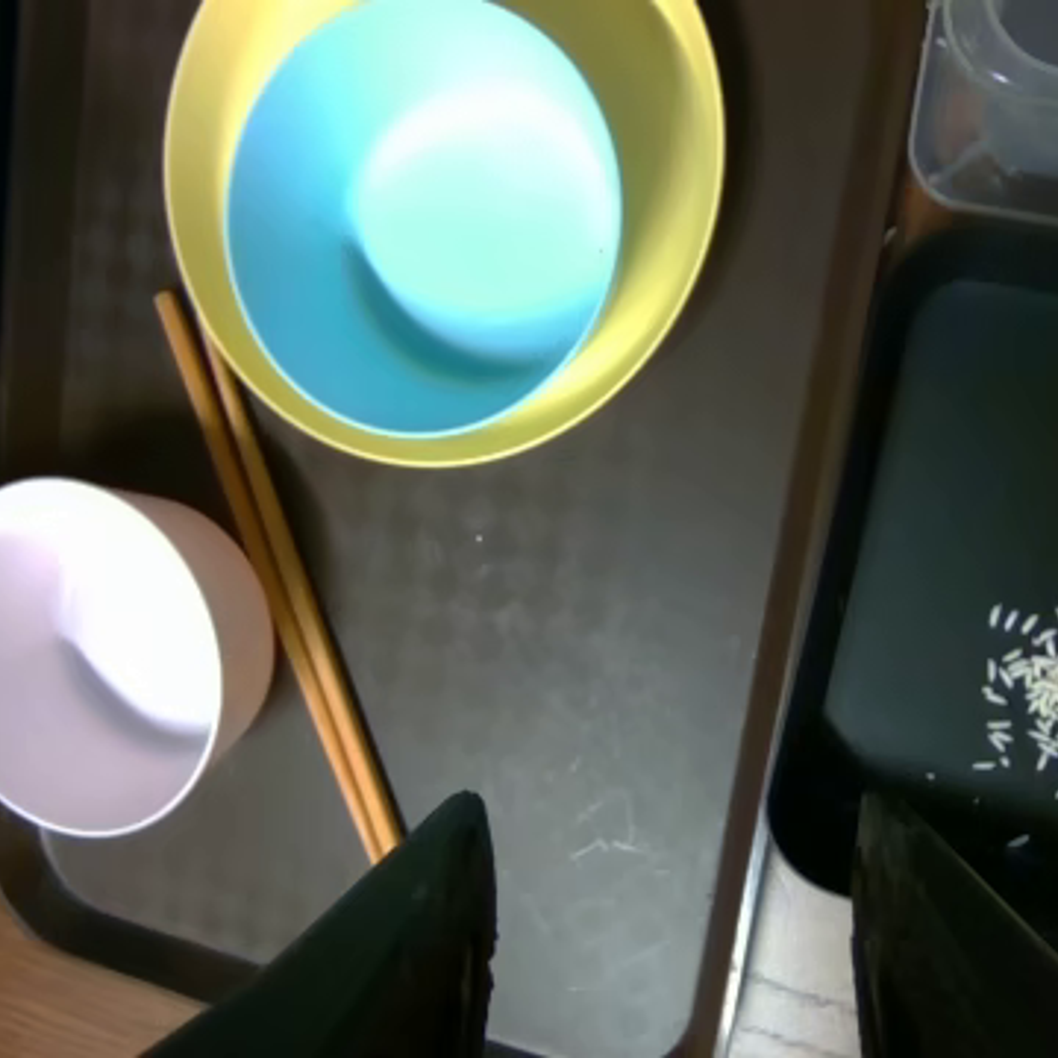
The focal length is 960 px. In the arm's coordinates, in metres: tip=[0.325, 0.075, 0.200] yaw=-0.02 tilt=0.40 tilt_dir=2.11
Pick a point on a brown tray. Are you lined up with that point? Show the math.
Brown tray: pixel (562, 586)
Where the gripper would land: (811, 579)
Error right in the image ≈ -0.081 m
Error up in the image ≈ -0.007 m
Image right, in the arm's axes = (cos(yaw), sin(yaw)) = (cos(-0.02), sin(-0.02)) = (1.000, -0.020)
Image up, in the arm's axes = (-sin(yaw), cos(yaw)) = (0.020, 1.000)
Move = error right * image right + error up * image up = -0.081 * (1.000, -0.020) + (-0.007) * (0.020, 1.000) = (-0.081, -0.005) m
Goal = tip + move = (0.325, 0.075) + (-0.081, -0.005) = (0.244, 0.070) m
Length of the move = sqrt((-0.081)^2 + (-0.005)^2) = 0.081 m
Lined up (within 0.02 m)? 0.081 >= 0.02, so no
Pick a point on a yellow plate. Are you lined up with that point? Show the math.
Yellow plate: pixel (633, 54)
Where the gripper would land: (811, 579)
Error right in the image ≈ -0.055 m
Error up in the image ≈ 0.158 m
Image right, in the arm's axes = (cos(yaw), sin(yaw)) = (cos(-0.02), sin(-0.02)) = (1.000, -0.020)
Image up, in the arm's axes = (-sin(yaw), cos(yaw)) = (0.020, 1.000)
Move = error right * image right + error up * image up = -0.055 * (1.000, -0.020) + 0.158 * (0.020, 1.000) = (-0.052, 0.159) m
Goal = tip + move = (0.325, 0.075) + (-0.052, 0.159) = (0.273, 0.234) m
Length of the move = sqrt((-0.052)^2 + 0.159^2) = 0.167 m
Lined up (within 0.02 m)? 0.167 >= 0.02, so no
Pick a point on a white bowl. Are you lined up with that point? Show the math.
White bowl: pixel (92, 618)
Where the gripper would land: (811, 579)
Error right in the image ≈ -0.269 m
Error up in the image ≈ -0.026 m
Image right, in the arm's axes = (cos(yaw), sin(yaw)) = (cos(-0.02), sin(-0.02)) = (1.000, -0.020)
Image up, in the arm's axes = (-sin(yaw), cos(yaw)) = (0.020, 1.000)
Move = error right * image right + error up * image up = -0.269 * (1.000, -0.020) + (-0.026) * (0.020, 1.000) = (-0.270, -0.021) m
Goal = tip + move = (0.325, 0.075) + (-0.270, -0.021) = (0.055, 0.054) m
Length of the move = sqrt((-0.270)^2 + (-0.021)^2) = 0.271 m
Lined up (within 0.02 m)? 0.271 >= 0.02, so no
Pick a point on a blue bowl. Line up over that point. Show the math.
Blue bowl: pixel (424, 201)
Where the gripper would land: (811, 579)
Error right in the image ≈ -0.125 m
Error up in the image ≈ 0.119 m
Image right, in the arm's axes = (cos(yaw), sin(yaw)) = (cos(-0.02), sin(-0.02)) = (1.000, -0.020)
Image up, in the arm's axes = (-sin(yaw), cos(yaw)) = (0.020, 1.000)
Move = error right * image right + error up * image up = -0.125 * (1.000, -0.020) + 0.119 * (0.020, 1.000) = (-0.123, 0.121) m
Goal = tip + move = (0.325, 0.075) + (-0.123, 0.121) = (0.202, 0.196) m
Length of the move = sqrt((-0.123)^2 + 0.121^2) = 0.173 m
Lined up already (within 0.02 m)? 0.173 >= 0.02, so no
